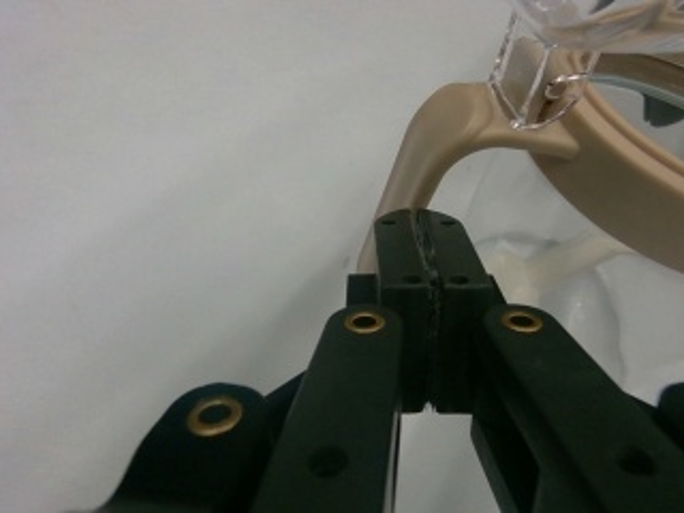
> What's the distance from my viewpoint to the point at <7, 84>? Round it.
21 cm
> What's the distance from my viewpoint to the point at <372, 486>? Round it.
5 cm
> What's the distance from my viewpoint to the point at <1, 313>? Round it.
15 cm
